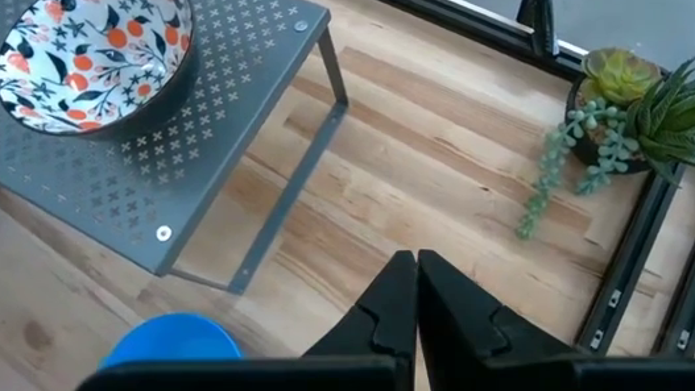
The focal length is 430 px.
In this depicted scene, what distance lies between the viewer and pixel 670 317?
0.323m

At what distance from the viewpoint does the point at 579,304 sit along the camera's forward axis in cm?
34.4

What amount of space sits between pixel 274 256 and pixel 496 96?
10.53 inches

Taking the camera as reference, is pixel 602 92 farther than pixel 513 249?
No

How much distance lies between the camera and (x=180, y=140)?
11.63 inches

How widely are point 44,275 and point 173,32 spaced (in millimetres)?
290

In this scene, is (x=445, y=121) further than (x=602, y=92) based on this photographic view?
Yes

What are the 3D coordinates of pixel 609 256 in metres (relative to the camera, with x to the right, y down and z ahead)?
(0.227, 0.052, 0.352)

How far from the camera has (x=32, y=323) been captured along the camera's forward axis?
0.416 metres

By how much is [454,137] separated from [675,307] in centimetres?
23.5

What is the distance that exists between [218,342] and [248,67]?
22.1 cm

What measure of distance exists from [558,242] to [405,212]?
13.8 centimetres

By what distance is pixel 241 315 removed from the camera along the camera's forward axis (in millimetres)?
388

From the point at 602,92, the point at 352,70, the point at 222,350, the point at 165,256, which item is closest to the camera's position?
the point at 165,256

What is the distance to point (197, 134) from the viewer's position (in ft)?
0.965

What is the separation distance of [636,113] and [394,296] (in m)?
0.311

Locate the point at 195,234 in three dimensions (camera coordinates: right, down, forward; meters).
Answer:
(-0.144, 0.038, 0.422)

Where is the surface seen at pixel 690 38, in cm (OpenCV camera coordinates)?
(112.0, -51.4, 130.4)

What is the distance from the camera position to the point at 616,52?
13.16 inches

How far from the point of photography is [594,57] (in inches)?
13.52

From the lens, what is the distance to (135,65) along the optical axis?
308 millimetres

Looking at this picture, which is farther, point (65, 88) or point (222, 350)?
point (222, 350)

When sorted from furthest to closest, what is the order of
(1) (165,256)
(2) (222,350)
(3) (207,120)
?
(2) (222,350) > (3) (207,120) > (1) (165,256)
